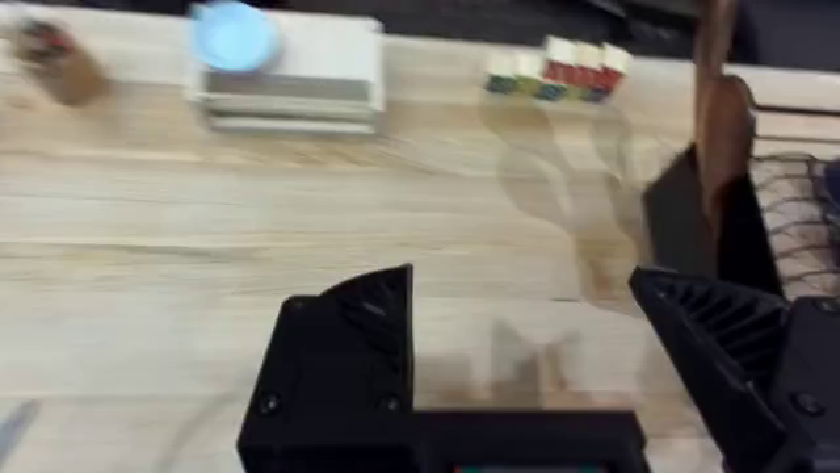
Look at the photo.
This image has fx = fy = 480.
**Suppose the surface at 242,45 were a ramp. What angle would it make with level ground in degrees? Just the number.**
1

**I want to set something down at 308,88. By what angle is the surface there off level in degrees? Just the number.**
50

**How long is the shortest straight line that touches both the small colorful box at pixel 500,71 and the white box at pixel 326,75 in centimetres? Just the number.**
12

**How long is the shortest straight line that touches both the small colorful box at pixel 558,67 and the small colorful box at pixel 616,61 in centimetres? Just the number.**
3

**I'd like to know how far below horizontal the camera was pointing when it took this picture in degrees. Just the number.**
70

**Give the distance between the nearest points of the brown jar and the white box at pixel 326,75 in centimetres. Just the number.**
10

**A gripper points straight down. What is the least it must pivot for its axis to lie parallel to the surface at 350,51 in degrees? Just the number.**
89

